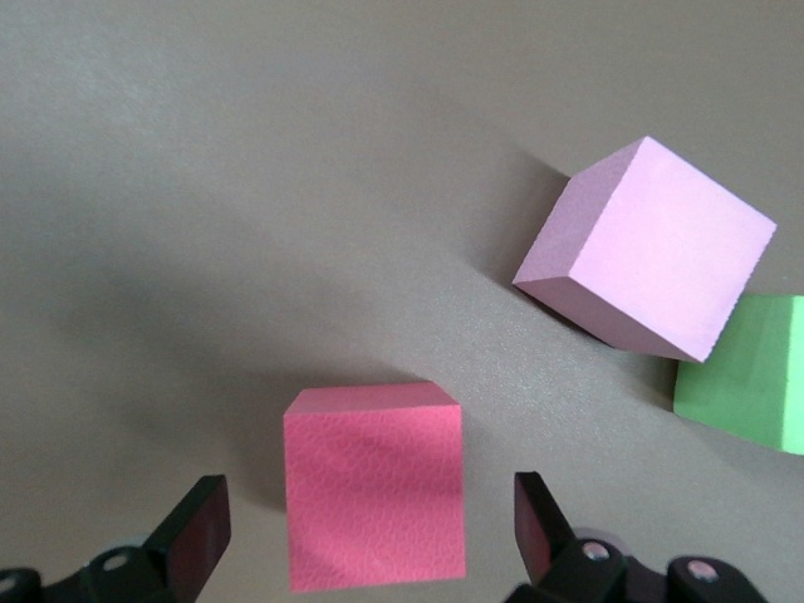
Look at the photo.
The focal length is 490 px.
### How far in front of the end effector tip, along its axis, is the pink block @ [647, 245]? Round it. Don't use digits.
Two centimetres.

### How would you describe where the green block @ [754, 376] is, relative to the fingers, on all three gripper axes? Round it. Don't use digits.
Fifteen centimetres right / three centimetres up / three centimetres forward.

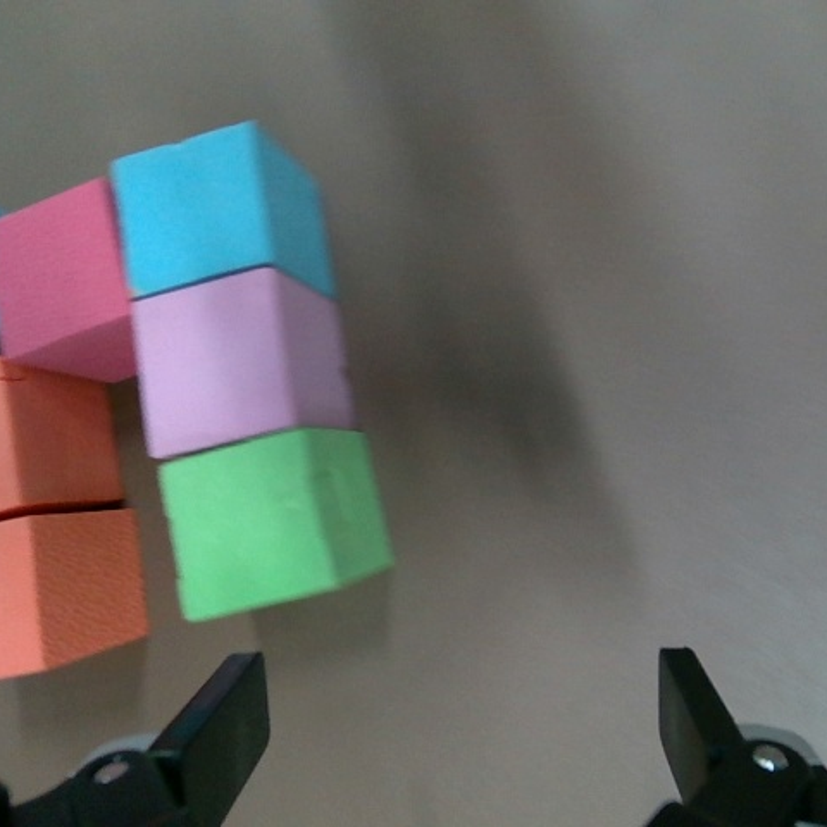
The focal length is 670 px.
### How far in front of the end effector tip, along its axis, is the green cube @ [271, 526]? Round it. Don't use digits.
Eight centimetres.

